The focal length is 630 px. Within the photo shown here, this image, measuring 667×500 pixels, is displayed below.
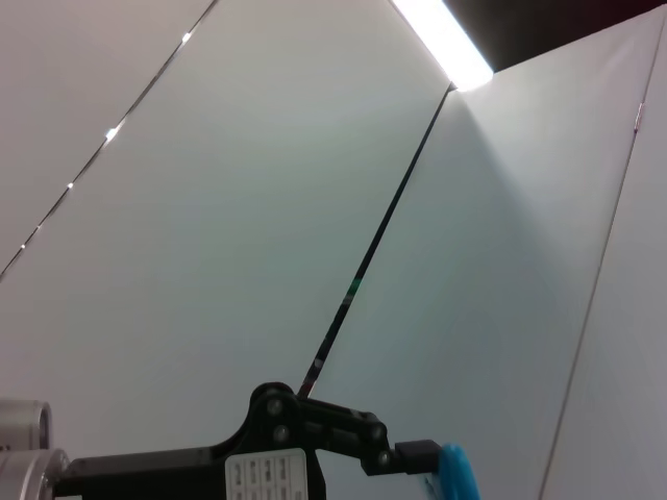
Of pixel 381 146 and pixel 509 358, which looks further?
pixel 381 146

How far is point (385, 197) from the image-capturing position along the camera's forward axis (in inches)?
38.49

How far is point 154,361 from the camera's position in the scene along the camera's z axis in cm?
74.4

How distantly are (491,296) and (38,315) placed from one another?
50.2cm

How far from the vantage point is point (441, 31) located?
213.9 centimetres

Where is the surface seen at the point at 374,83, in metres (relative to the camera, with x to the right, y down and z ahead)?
(0.053, -0.260, 0.983)

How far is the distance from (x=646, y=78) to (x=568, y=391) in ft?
1.228

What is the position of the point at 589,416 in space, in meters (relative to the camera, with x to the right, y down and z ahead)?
(0.222, 0.148, 0.569)

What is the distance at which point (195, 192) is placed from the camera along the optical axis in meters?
0.792

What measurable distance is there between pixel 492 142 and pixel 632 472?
515mm

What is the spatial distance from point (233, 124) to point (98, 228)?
0.742ft

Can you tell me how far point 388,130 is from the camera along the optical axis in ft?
3.254

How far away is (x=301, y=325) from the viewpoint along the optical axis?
2.852 ft

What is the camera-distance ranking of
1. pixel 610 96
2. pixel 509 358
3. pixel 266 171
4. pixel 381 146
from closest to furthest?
pixel 509 358 < pixel 610 96 < pixel 266 171 < pixel 381 146

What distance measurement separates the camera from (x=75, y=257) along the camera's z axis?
70.1 centimetres

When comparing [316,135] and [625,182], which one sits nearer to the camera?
[625,182]

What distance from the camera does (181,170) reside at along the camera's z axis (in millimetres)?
785

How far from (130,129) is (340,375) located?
0.420 m

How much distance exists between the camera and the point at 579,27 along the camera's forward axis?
2.435 m

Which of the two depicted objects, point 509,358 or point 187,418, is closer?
point 509,358

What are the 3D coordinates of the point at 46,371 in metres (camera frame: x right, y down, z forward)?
(-0.310, 0.127, 0.673)

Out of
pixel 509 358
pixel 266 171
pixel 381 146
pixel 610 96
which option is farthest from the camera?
pixel 381 146

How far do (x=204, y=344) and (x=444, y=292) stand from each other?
1.015 feet
